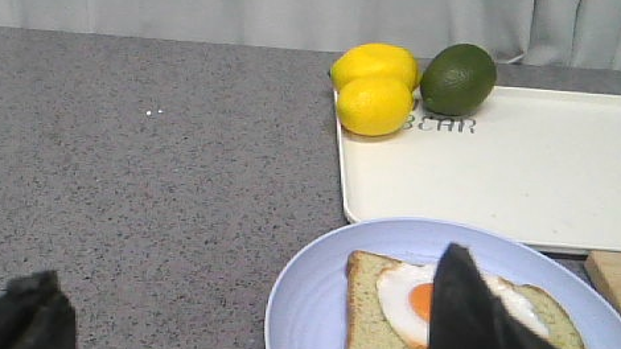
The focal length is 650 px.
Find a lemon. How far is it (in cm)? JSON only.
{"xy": [373, 105], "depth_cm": 59.0}
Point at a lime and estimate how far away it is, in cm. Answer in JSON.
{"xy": [460, 76], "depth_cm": 62.8}
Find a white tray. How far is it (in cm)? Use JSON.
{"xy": [558, 171], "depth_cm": 59.0}
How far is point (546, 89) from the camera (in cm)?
73.4
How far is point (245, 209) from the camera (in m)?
0.523
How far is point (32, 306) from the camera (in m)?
0.092
